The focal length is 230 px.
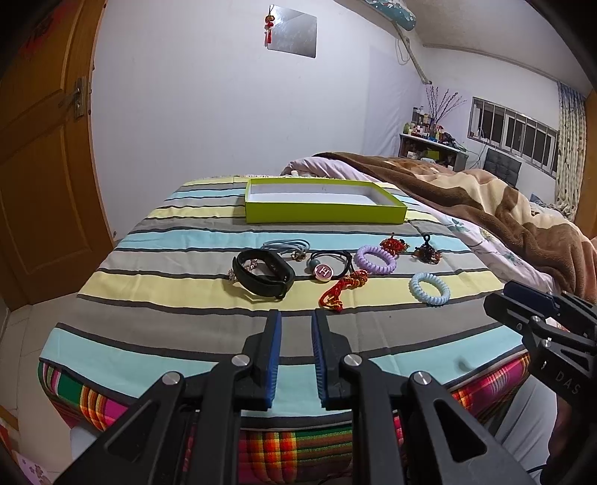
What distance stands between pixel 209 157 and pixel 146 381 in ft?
4.478

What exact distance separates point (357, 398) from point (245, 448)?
9.6 cm

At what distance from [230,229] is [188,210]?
0.386 ft

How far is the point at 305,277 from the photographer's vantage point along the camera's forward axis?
0.813ft

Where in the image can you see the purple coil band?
(375,259)

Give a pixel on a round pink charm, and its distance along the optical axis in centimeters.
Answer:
(324, 271), 24.4 centimeters

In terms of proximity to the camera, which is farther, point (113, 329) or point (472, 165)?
point (472, 165)

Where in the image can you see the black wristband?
(263,274)

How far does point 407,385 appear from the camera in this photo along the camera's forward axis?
0.065 meters

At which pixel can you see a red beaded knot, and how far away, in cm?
(393,245), 29.6 cm

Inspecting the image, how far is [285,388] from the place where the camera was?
0.138 meters

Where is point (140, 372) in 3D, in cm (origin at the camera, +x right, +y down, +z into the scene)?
(-11.8, 8.9, 13.0)

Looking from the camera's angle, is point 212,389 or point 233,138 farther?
point 233,138

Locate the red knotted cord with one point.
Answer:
(338, 287)

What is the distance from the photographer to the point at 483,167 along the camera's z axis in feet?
5.666

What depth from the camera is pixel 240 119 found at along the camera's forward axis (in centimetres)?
120.4

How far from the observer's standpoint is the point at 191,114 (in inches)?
40.37

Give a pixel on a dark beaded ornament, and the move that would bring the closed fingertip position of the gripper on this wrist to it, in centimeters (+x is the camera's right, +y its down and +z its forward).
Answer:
[427, 254], offset (18.8, -3.8, 15.7)

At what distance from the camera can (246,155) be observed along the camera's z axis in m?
1.359

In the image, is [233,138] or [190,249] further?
[233,138]

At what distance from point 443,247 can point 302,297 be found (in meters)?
0.263

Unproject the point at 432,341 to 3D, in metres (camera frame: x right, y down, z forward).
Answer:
(0.126, 0.078, 0.173)

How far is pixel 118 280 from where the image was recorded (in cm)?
21.2
